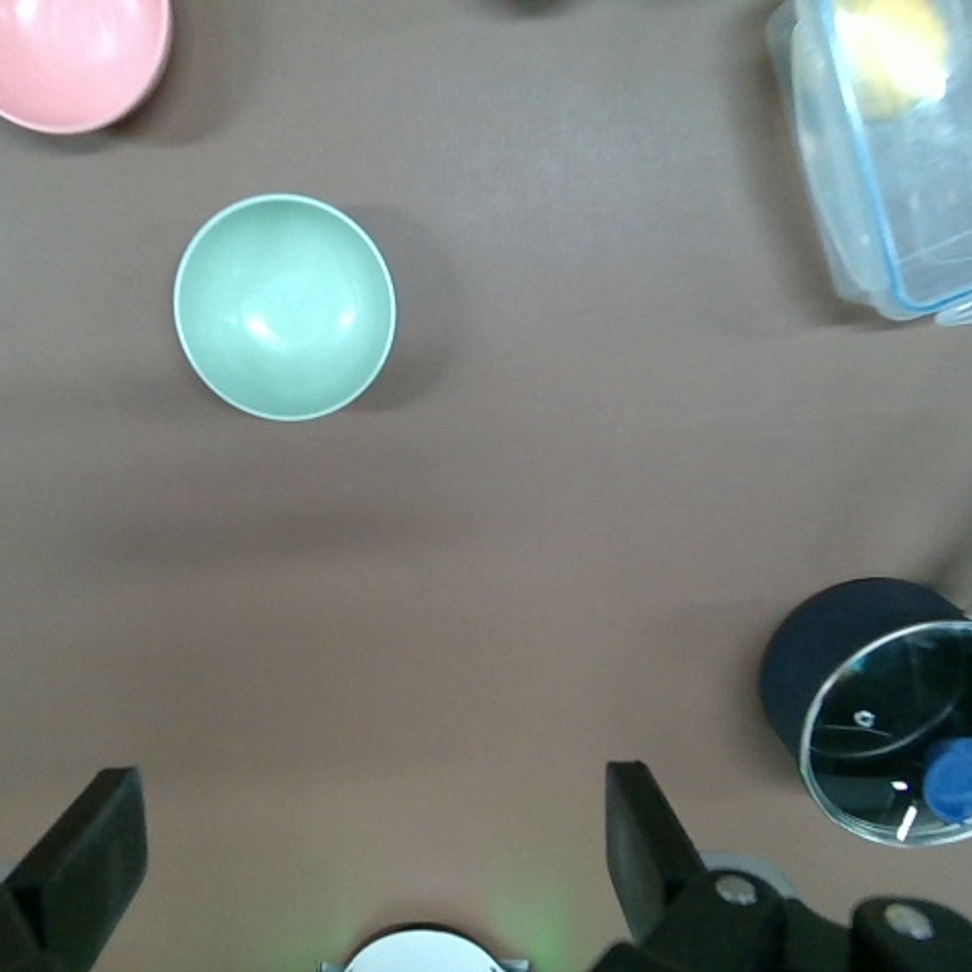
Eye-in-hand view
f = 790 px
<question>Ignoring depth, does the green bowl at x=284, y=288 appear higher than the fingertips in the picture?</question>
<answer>Yes</answer>
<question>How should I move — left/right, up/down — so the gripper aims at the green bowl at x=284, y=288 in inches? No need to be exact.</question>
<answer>Left 3 inches and up 6 inches</answer>
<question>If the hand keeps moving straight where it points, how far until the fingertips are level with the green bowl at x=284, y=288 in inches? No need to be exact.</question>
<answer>15 inches</answer>
